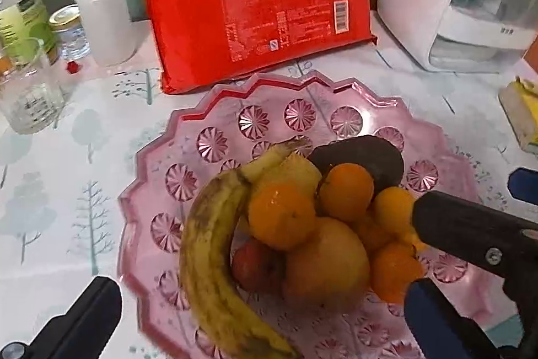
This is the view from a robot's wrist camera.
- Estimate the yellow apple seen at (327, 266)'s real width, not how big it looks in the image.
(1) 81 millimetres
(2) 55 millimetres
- 2
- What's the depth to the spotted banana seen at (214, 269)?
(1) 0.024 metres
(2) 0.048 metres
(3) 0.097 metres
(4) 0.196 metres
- 4
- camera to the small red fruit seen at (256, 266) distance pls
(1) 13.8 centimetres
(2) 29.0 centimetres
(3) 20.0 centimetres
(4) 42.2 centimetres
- 3
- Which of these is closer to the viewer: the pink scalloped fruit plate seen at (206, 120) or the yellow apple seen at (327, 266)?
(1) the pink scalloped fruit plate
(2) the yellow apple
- 2
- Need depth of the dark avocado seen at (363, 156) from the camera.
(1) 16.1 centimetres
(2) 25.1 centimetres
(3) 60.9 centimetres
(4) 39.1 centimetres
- 2
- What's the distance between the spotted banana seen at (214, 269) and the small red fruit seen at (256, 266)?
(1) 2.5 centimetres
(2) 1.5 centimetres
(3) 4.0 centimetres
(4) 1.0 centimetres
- 1
